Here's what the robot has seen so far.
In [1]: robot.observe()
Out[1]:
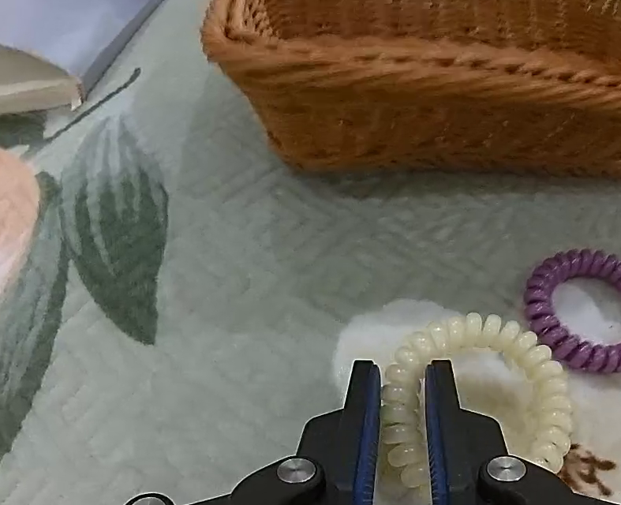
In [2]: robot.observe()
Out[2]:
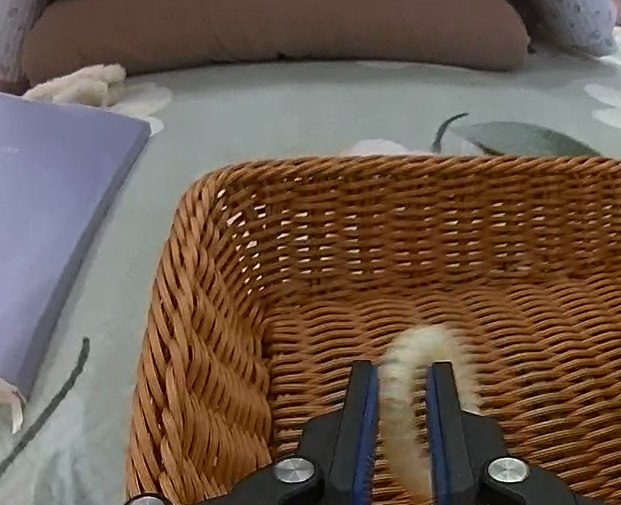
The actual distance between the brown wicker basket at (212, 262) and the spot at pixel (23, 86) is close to 51.3 centimeters.
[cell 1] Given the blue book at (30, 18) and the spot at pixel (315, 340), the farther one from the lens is the blue book at (30, 18).
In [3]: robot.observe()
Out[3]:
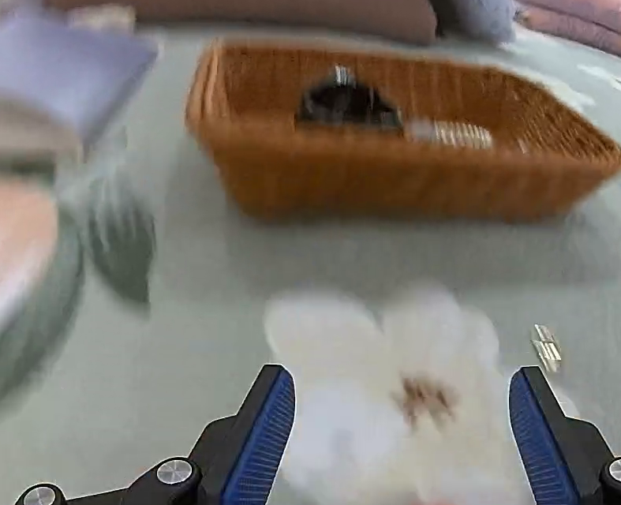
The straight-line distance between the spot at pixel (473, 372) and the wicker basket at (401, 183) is 11.2 centimeters.
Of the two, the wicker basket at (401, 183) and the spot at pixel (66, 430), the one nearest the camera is the spot at pixel (66, 430).
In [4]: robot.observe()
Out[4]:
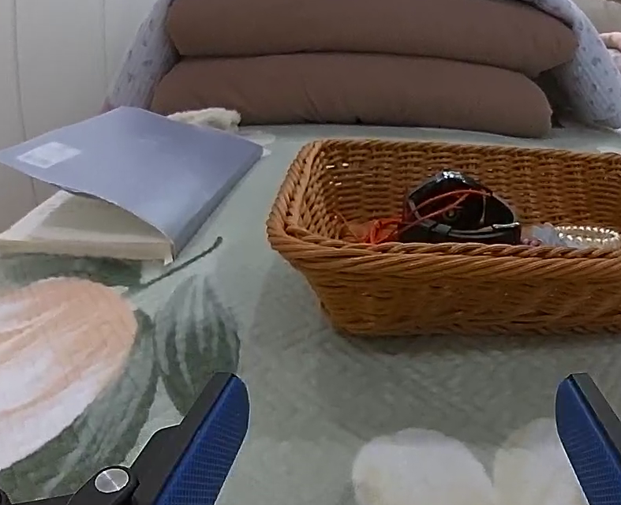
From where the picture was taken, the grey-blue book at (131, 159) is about 40.4 centimeters away.
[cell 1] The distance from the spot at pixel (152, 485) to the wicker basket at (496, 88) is 15.4 centimeters.
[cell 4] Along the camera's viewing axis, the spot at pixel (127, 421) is 20.2 centimeters out.
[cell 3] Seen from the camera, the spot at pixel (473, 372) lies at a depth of 20.9 centimeters.
